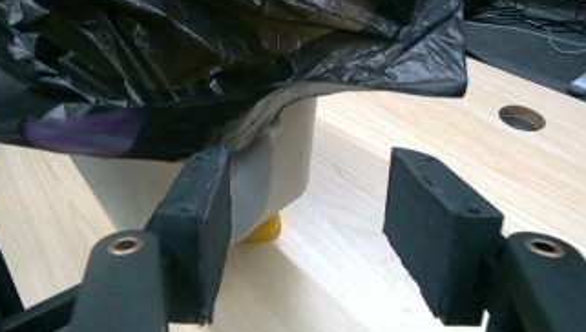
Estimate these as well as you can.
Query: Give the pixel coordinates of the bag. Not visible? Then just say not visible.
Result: <165, 33>
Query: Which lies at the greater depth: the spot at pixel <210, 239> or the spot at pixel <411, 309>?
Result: the spot at pixel <411, 309>
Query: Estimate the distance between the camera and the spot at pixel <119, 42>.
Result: roughly 11.2 cm
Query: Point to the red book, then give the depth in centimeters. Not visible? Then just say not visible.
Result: not visible
